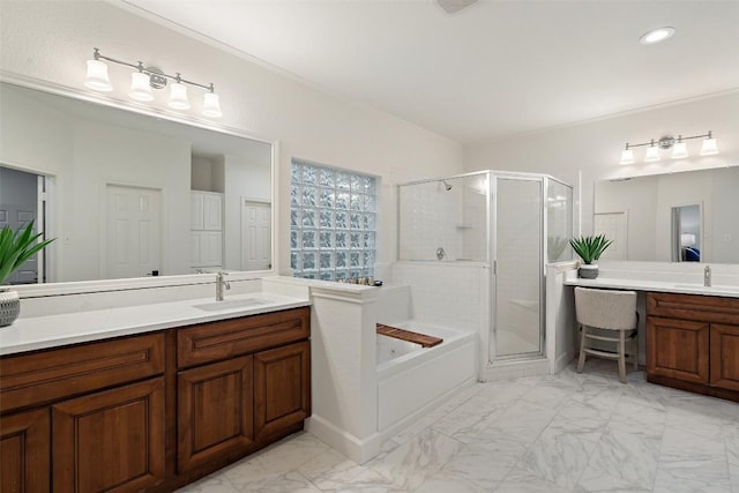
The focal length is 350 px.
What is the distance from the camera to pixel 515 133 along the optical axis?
13.9ft

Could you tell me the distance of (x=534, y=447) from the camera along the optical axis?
206 cm

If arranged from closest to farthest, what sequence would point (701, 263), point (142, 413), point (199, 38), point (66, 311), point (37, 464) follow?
point (37, 464)
point (142, 413)
point (66, 311)
point (199, 38)
point (701, 263)

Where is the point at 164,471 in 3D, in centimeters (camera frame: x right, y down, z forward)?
(-93, 102, 160)

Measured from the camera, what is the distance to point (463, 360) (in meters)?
2.88

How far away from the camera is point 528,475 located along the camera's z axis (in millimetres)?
1814

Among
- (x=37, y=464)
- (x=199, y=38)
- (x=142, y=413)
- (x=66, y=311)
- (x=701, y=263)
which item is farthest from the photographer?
(x=701, y=263)

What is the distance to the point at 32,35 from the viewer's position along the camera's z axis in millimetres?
1723

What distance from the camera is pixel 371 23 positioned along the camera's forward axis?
2.16m

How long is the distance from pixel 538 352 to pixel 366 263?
72.2 inches

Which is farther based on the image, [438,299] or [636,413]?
[438,299]

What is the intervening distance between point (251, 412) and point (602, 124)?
4180mm

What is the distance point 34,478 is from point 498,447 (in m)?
2.14

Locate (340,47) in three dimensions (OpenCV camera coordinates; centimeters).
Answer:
(-20, -137, 242)

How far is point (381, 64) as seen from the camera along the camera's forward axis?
2639mm

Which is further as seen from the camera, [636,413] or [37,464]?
[636,413]

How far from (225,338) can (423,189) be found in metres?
2.61

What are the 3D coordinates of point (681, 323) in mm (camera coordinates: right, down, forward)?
(2453, 607, 2764)

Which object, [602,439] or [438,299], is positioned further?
[438,299]

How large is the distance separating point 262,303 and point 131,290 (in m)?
0.74

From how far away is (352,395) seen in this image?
1981mm

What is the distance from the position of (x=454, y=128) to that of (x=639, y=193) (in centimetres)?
198

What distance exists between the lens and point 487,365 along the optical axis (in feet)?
10.0
